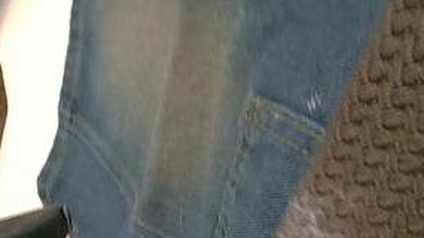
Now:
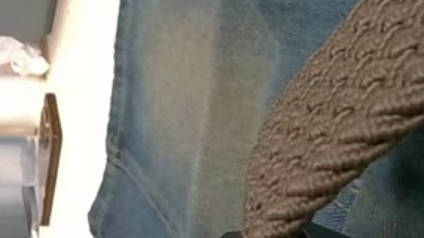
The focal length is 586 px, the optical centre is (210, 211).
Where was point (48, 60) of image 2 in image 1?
out of view
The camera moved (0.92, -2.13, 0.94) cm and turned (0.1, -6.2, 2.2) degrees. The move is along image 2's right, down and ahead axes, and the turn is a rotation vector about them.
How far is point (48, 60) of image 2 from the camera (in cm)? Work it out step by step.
Match in image 1: out of view, so can't triangulate
Depth ~ 68.1 cm
